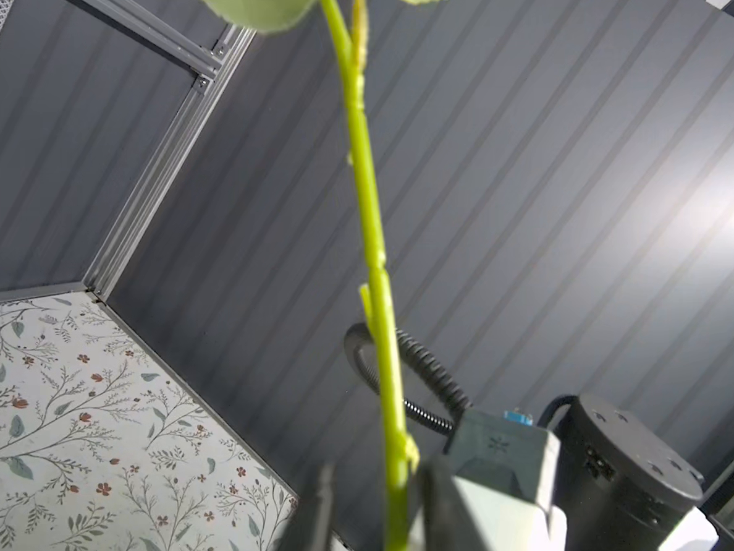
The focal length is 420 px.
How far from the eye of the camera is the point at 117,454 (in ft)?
1.88

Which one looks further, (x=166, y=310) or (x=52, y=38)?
(x=166, y=310)

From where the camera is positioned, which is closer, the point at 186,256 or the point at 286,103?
the point at 286,103

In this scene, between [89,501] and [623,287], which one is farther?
[623,287]

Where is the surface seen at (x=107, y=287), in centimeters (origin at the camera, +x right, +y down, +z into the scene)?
(-50.7, 2.0, 82.8)

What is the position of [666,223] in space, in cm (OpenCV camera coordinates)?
(43.1, -7.1, 58.3)

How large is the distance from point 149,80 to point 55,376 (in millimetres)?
433

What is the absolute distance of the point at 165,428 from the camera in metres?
0.65

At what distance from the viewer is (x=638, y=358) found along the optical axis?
0.61 meters

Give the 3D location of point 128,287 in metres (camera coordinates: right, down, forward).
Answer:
(-0.468, 0.020, 0.831)

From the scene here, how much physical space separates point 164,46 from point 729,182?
82.9 cm

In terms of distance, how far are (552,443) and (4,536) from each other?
21.71 inches

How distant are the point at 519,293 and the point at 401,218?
0.709ft

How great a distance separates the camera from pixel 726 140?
0.55 metres

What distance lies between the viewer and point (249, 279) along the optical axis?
29.97 inches

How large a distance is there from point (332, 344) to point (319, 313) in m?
0.06

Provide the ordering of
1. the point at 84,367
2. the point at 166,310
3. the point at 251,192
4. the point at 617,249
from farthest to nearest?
1. the point at 166,310
2. the point at 251,192
3. the point at 84,367
4. the point at 617,249

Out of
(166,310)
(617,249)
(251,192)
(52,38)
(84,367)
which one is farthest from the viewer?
(166,310)

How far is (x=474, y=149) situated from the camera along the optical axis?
0.64 metres

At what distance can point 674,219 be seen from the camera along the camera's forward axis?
580mm

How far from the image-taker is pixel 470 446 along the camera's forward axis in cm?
12.3

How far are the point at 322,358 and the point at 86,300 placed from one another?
1.424 ft

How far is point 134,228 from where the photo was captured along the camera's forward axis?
0.80 metres
